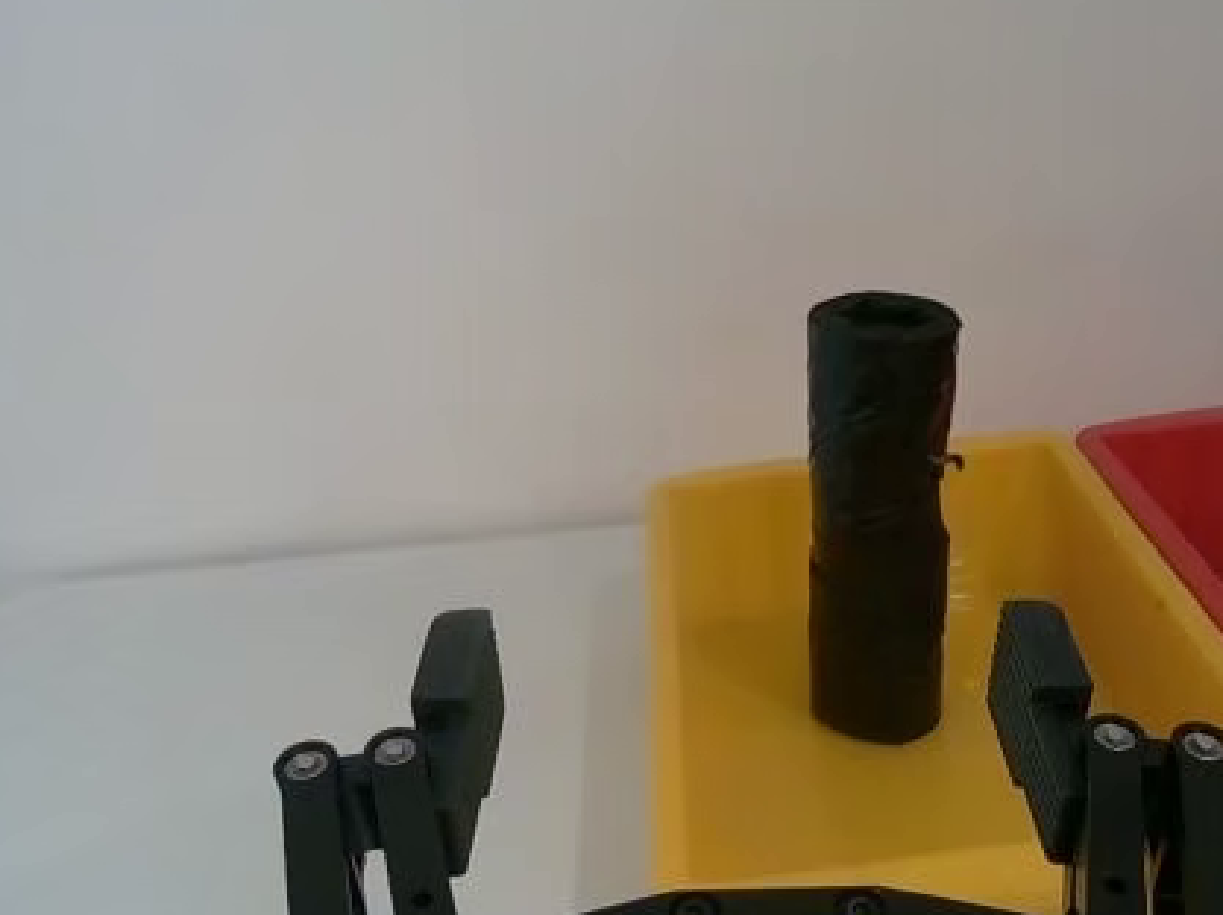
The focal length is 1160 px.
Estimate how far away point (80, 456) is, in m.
0.52
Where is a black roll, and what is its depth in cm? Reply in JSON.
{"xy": [881, 350], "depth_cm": 34.7}
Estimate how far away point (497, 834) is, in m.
0.41
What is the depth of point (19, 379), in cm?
50.7
